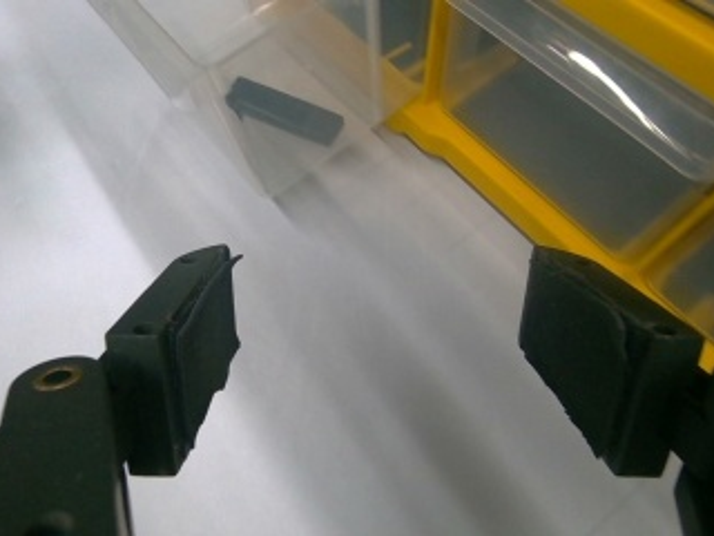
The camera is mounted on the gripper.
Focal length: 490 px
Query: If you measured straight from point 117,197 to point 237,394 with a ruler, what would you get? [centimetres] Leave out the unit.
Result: 12.9
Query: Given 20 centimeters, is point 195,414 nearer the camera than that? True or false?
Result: true
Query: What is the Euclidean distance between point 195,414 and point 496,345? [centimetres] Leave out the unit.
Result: 15.8
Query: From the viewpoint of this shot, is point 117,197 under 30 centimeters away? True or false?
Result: true
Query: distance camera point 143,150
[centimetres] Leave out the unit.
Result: 26.7
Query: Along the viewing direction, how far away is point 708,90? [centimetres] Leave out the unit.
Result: 12.3
